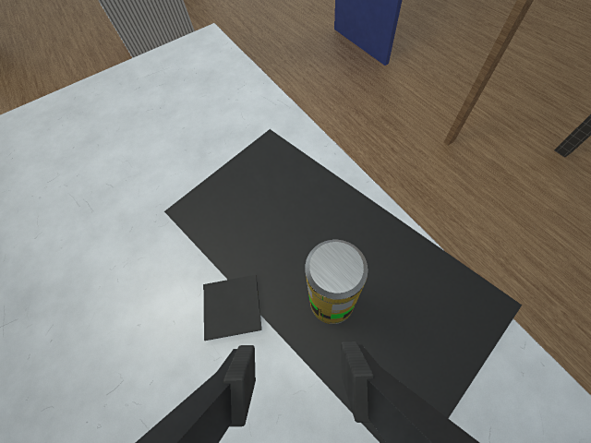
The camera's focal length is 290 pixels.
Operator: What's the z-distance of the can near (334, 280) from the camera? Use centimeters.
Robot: About 24.1 cm.
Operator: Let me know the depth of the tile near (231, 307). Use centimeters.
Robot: The depth is 36.8 cm.
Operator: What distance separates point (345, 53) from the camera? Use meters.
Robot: About 2.085 m.
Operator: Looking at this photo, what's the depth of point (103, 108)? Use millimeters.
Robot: That's 576 mm.
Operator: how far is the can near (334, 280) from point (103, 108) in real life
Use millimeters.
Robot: About 593 mm apart.
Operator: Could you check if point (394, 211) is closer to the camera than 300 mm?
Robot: No
